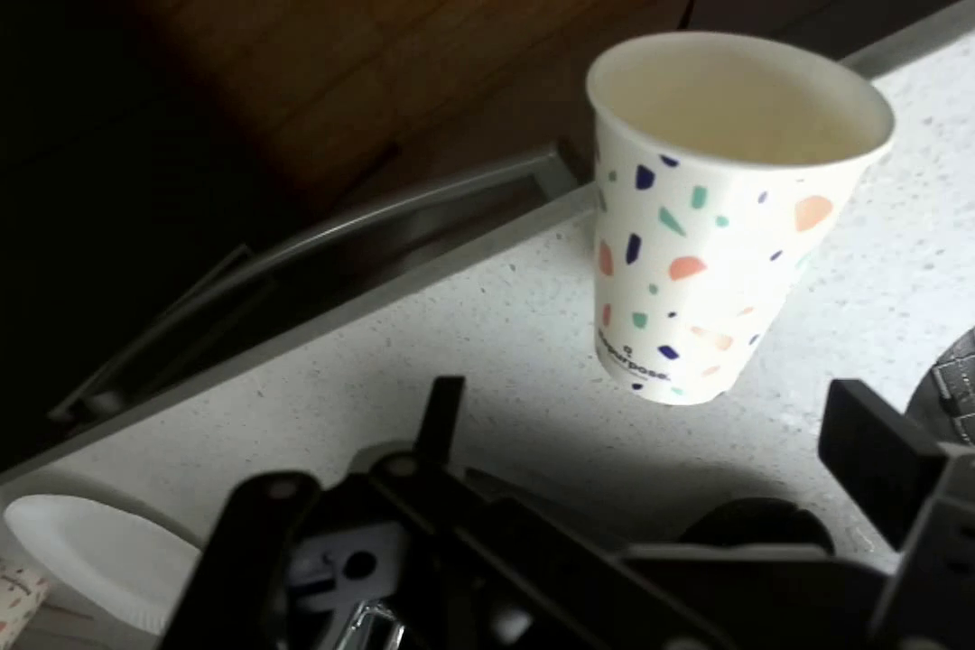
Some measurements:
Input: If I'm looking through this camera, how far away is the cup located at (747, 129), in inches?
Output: 6.9 inches
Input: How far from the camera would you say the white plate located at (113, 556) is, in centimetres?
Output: 61.5 centimetres
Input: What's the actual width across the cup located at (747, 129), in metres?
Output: 0.073 metres
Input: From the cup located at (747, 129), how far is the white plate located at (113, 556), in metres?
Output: 0.673 metres
